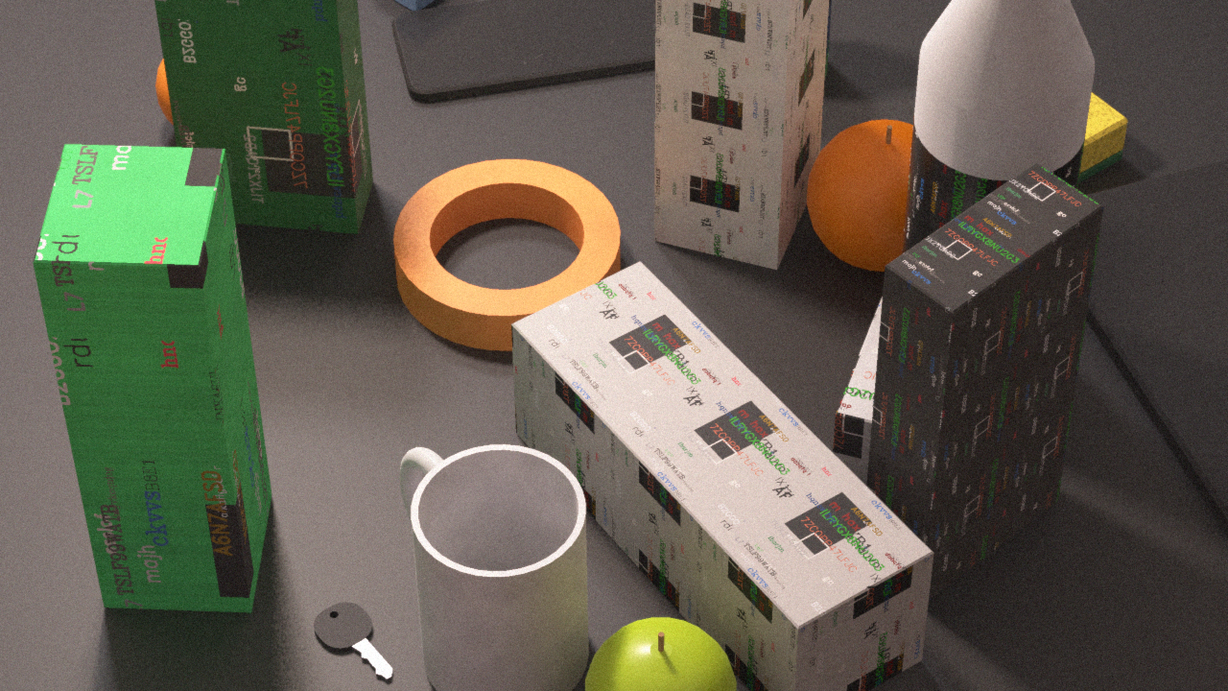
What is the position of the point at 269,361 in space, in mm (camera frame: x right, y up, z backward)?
(-166, -8, -1409)

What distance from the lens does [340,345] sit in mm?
1417

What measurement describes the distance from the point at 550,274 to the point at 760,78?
0.519 feet

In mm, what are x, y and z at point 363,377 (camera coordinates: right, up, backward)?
(-120, -15, -1401)

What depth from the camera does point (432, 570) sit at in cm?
120.7

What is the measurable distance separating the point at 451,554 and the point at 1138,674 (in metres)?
0.30

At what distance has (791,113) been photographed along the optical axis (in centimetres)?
139.3

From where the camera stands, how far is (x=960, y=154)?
1.27 m

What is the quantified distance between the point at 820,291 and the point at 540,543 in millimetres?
239

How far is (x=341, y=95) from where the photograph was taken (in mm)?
1404

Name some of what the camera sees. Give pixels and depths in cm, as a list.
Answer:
- box [156, 373]: 119.2 cm
- mug [498, 532]: 127.8 cm

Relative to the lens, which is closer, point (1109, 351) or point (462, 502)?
point (462, 502)

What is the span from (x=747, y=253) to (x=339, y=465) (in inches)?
9.28

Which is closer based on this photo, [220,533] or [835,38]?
[220,533]

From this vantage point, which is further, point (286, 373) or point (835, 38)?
point (835, 38)

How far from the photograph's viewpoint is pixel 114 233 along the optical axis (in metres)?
1.16

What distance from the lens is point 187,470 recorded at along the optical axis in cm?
123.4

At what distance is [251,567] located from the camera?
129.7cm
